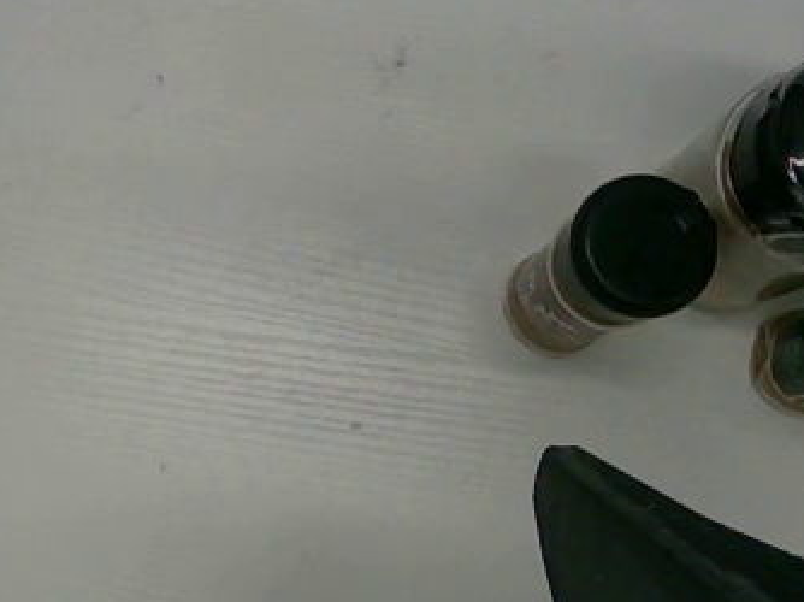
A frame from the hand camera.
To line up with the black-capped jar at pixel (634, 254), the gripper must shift right.
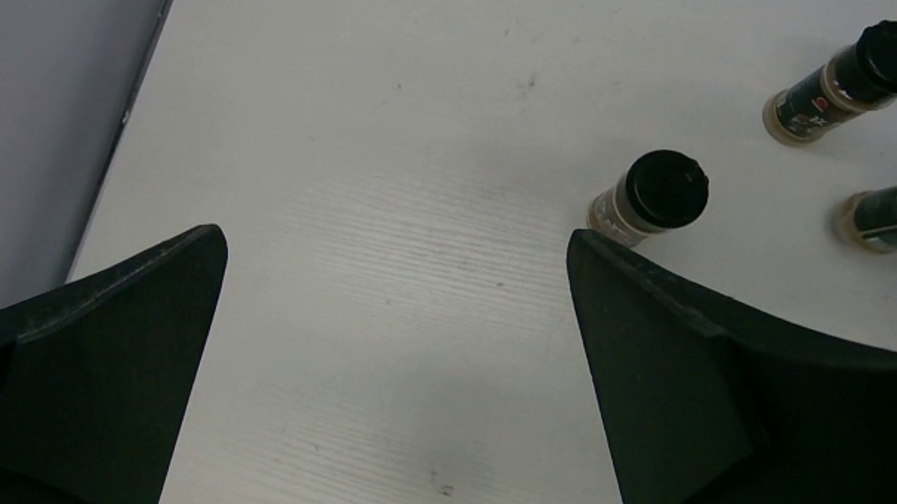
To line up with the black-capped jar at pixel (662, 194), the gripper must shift right.
